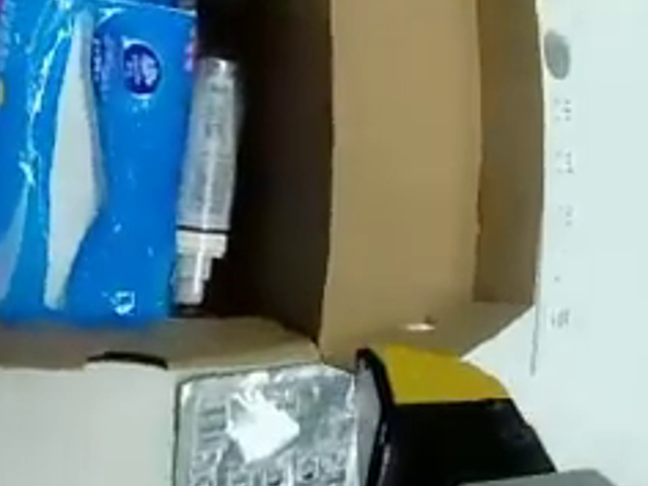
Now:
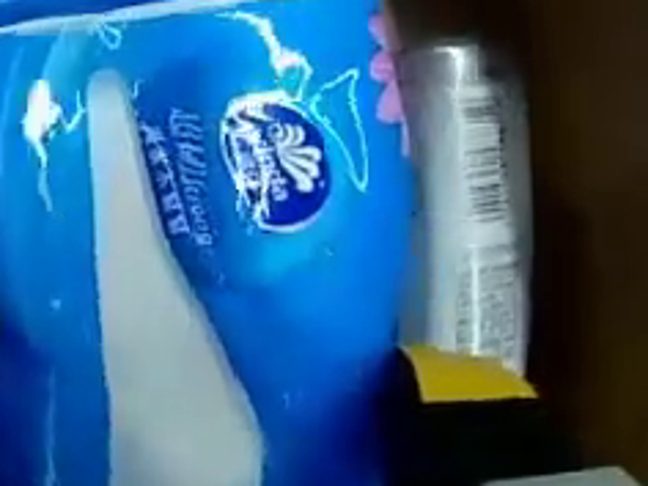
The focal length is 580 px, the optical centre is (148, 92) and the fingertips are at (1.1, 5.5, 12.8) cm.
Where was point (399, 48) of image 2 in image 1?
[198, 52]
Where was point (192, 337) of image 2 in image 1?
[88, 127]
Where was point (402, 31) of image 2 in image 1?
[201, 44]
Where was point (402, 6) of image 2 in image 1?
[202, 37]
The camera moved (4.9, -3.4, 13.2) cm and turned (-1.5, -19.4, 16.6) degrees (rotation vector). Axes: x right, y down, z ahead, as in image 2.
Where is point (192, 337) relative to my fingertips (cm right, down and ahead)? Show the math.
In image 1: (88, 127)
Lens distortion: large, but it mostly cancels out here
Without the rotation = (88, 127) rotated by (1.5, 19.4, -16.6) degrees = (295, 100)
Parallax in y = 100 - 337 = -237 px
Pixels from centre = 100 - 92 = 8 px
Depth = (focal length × move down - pixels from centre × move ahead) / parallax = (580 × (-3.4) - 8 × 13.2) / (-237) = (-1972 - 105.6) / (-237) = -2077.6 / (-237) = 8.8 cm
Right of the camera ≈ 0.7 cm
Down from the camera ≈ 4.0 cm
Offset = (right, down, depth) - fingertips = (0.7, 4.0, 8.8) - (1.1, 5.5, 12.8) = (-0.4, -1.5, -4.0) cm
Between the fingers? maybe
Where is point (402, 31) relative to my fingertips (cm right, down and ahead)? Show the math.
In image 1: (201, 44)
Lens distortion: too large to triangulate
Estimated depth ≈ 13.5 cm
Right of the camera ≈ 6.4 cm
Down from the camera ≈ -1.5 cm
Offset = (right, down, depth) - fingertips = (6.4, -1.5, 13.5) - (1.1, 5.5, 12.8) = (5.3, -7.0, 0.7) cm
Between the fingers? no
